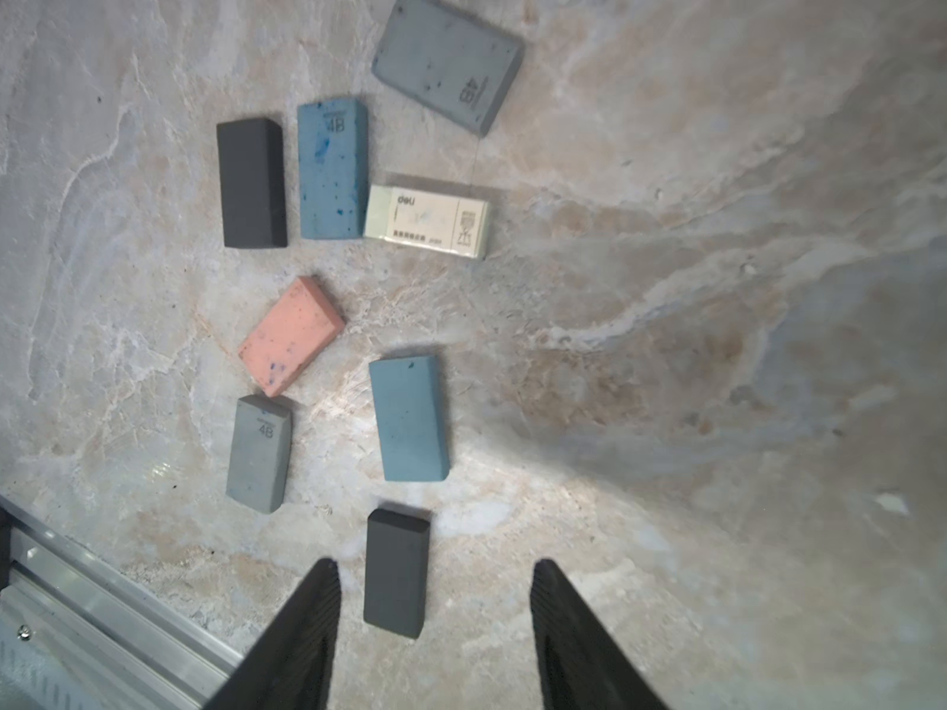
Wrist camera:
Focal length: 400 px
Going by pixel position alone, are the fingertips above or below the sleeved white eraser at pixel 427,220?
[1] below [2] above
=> 1
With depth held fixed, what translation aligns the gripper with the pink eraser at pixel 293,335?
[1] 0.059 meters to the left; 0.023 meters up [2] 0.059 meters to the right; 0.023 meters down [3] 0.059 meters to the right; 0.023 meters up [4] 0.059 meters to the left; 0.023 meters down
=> 1
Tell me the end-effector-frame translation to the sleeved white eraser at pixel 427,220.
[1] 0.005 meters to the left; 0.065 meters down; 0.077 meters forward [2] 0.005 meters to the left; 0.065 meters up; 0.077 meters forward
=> 2
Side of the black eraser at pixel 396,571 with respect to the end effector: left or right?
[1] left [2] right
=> 1
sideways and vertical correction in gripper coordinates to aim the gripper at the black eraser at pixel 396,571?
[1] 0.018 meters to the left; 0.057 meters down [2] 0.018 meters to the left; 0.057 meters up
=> 1
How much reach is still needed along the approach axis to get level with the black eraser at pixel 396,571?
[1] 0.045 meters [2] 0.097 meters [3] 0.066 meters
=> 1
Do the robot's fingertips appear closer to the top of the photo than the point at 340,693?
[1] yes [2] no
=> 1
